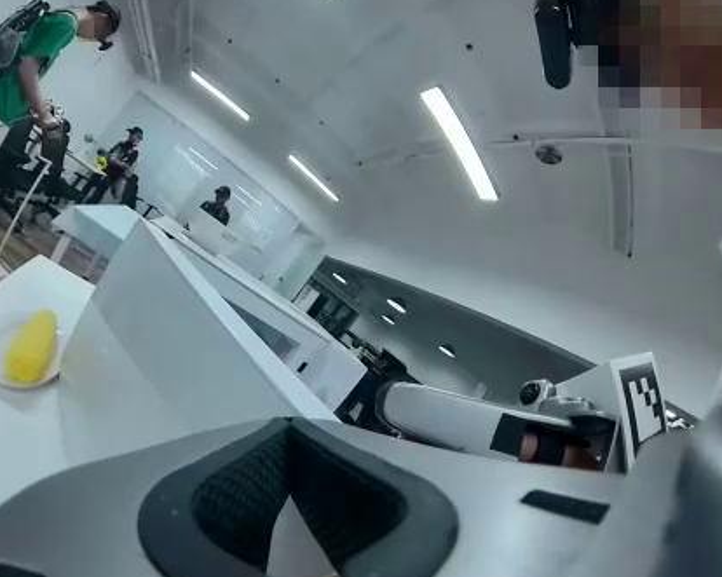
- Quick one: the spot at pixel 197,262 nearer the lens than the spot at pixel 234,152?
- Yes.
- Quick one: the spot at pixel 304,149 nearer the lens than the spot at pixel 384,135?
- No.
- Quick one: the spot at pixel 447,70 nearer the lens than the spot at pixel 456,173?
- Yes.
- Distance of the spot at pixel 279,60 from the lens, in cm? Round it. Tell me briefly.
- About 320 cm.
